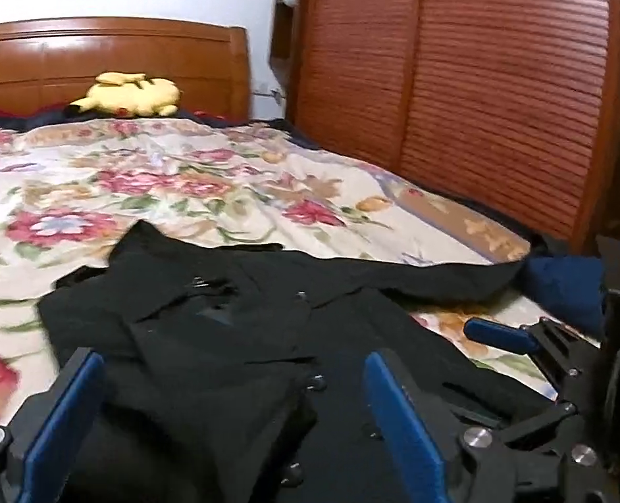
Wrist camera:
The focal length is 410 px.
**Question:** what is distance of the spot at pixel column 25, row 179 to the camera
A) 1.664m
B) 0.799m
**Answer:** B

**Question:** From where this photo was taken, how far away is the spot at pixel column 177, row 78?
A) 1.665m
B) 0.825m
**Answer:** A

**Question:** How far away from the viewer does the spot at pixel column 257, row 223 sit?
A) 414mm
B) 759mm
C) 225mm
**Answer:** B

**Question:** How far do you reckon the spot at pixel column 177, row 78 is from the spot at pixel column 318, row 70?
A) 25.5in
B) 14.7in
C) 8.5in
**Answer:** A

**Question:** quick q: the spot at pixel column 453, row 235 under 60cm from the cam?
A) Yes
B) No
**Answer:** B

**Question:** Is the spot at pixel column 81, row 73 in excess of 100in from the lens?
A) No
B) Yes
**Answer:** A

